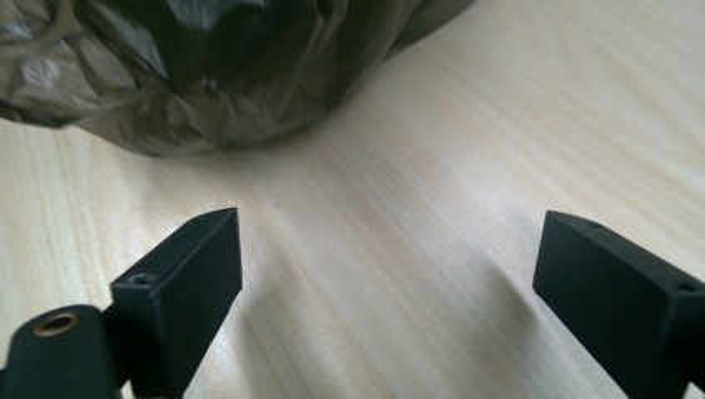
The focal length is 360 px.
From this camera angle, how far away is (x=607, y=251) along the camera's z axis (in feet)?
0.234

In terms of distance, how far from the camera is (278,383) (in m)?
0.111

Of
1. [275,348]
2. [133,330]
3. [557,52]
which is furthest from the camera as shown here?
[557,52]

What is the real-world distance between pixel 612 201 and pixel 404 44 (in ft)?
0.348

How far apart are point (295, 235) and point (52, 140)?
0.384ft

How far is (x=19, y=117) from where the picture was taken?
103 mm

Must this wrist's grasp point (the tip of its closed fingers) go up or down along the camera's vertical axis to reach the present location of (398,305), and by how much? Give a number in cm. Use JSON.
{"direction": "down", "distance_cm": 2.9}

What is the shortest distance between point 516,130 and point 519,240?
4.8cm

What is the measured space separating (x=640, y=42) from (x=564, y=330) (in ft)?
0.468

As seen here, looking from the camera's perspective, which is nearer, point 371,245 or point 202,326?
point 202,326

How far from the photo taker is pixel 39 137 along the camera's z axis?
0.511 feet

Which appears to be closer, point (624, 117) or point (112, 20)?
point (112, 20)

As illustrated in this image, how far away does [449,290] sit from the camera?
0.122 meters

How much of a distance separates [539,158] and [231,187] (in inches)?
4.79

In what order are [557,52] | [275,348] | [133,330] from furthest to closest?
[557,52]
[275,348]
[133,330]

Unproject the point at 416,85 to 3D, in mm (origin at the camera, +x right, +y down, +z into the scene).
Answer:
(29, -51, 161)

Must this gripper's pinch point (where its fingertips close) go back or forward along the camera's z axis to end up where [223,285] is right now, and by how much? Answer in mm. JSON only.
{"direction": "back", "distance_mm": 29}

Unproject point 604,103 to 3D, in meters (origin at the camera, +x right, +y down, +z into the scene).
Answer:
(0.107, -0.041, 0.152)

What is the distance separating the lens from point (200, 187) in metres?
0.142

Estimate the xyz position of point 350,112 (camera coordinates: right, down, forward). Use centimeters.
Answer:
(-0.1, -3.7, 15.5)

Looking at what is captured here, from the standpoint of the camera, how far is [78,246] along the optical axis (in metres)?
0.134

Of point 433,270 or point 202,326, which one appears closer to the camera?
point 202,326

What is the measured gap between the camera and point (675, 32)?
16.9 centimetres

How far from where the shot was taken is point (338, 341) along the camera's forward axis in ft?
0.381

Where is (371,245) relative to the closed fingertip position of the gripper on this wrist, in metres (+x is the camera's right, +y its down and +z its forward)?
(-0.002, 0.010, 0.017)

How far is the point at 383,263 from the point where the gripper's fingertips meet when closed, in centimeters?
2.2
